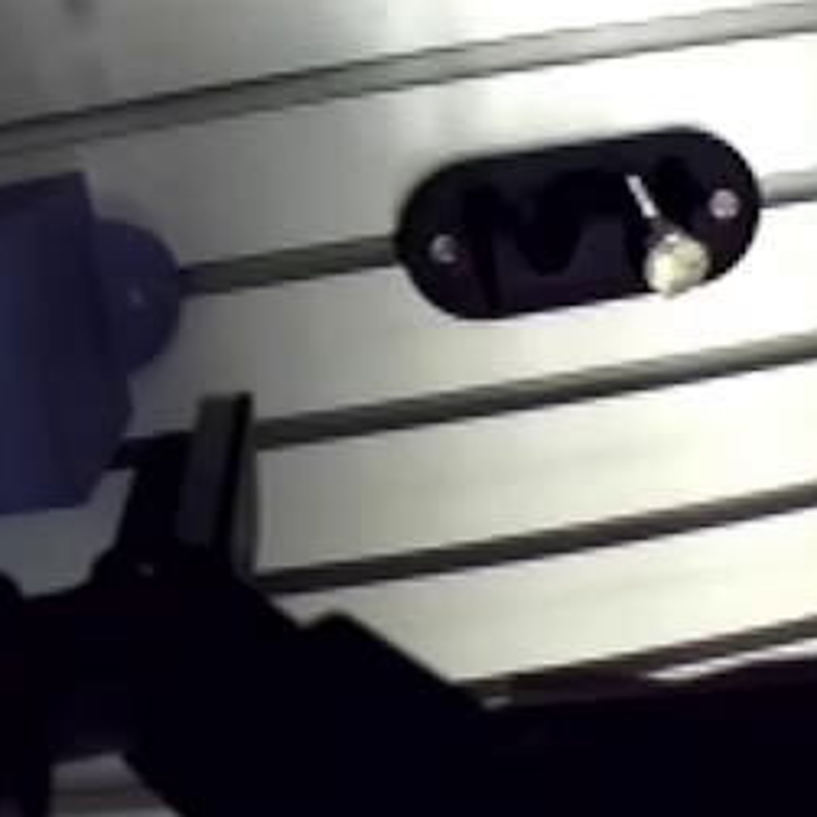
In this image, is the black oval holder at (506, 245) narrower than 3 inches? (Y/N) Y
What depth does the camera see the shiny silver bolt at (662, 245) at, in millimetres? ~305 millimetres
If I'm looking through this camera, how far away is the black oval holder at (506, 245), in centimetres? ~34.3 centimetres
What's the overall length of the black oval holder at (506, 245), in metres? ~0.106 metres
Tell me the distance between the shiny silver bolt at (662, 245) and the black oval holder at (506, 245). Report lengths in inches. ~2.0 inches
